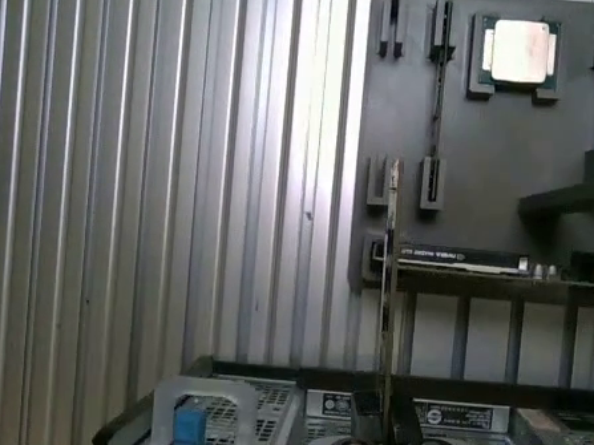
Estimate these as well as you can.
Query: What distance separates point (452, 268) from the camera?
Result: Depth: 11.6 in.
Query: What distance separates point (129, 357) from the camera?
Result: Depth: 15.5 in.
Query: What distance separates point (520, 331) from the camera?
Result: Depth: 14.4 in.
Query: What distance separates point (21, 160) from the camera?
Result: Depth: 16.1 in.
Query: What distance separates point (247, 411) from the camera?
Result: Depth: 9.8 in.
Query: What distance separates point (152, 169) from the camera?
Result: Depth: 15.7 in.
